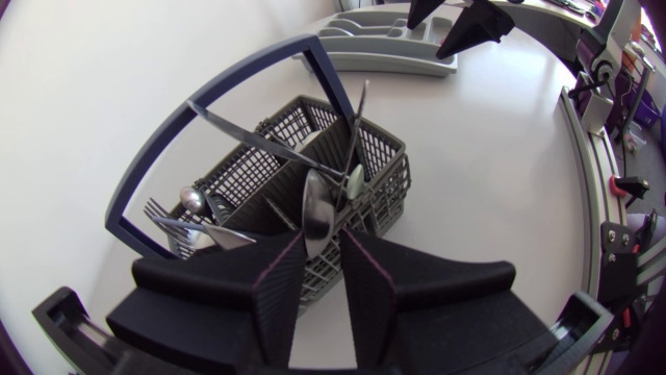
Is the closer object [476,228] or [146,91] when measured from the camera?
[476,228]

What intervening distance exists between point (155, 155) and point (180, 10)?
652 mm

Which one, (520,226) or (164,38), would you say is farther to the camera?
(164,38)

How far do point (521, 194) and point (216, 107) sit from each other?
2.255 ft

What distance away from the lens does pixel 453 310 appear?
0.037 m

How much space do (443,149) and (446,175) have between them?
0.044 m

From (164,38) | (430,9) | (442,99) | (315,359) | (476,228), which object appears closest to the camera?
(315,359)

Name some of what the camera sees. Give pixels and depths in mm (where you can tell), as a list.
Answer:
- knife [260, 141]: 146 mm
- spoon [316, 206]
- grey cutlery basket [383, 185]: 185 mm
- grey organizer [390, 49]: 453 mm

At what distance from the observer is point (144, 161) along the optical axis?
0.374ft

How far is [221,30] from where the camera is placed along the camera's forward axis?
0.618 meters

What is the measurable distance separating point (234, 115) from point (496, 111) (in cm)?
54.7

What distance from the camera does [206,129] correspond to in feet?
1.756

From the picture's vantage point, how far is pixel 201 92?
0.408 ft

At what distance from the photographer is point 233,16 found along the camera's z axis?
637 mm

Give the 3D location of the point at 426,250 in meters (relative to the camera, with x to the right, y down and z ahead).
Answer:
(0.115, 0.089, 0.235)

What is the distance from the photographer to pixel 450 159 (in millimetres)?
289

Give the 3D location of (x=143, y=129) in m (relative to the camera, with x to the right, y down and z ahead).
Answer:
(-0.476, -0.107, 0.485)

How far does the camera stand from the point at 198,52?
0.574 meters
